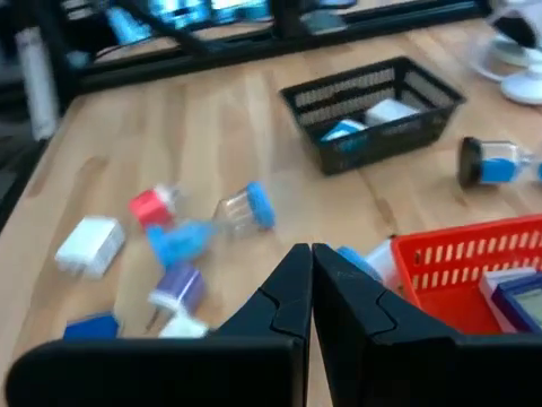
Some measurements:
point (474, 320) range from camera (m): 0.241
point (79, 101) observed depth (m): 0.582
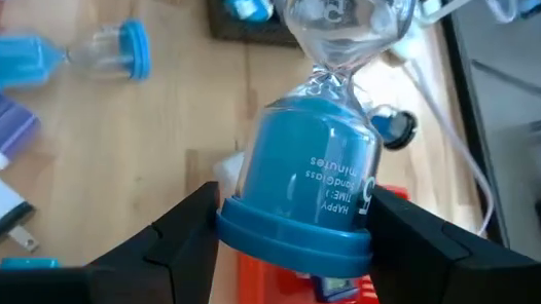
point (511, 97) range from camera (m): 2.531
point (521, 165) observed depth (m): 2.348
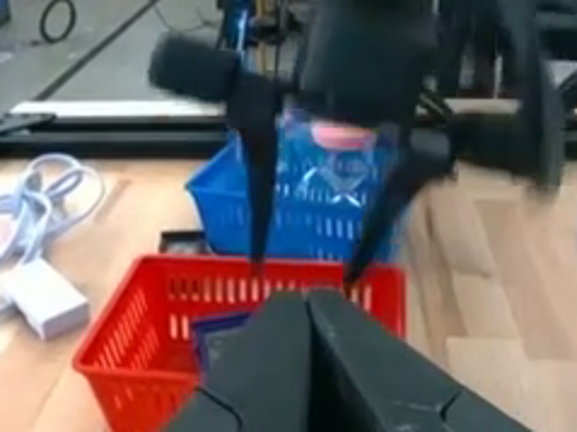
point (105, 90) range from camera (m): 3.593
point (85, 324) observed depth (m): 0.490
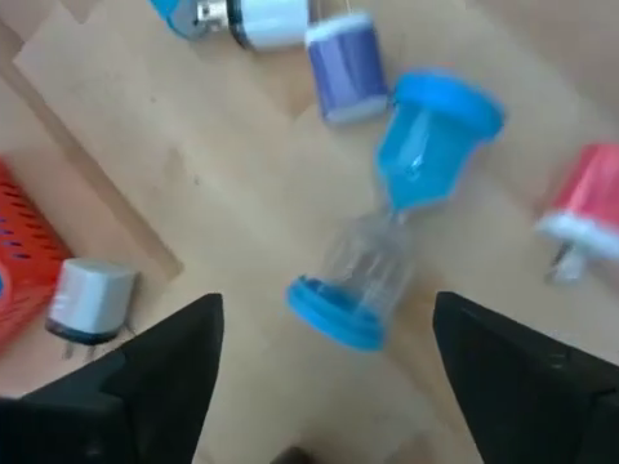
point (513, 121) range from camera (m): 0.178
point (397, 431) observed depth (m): 0.188
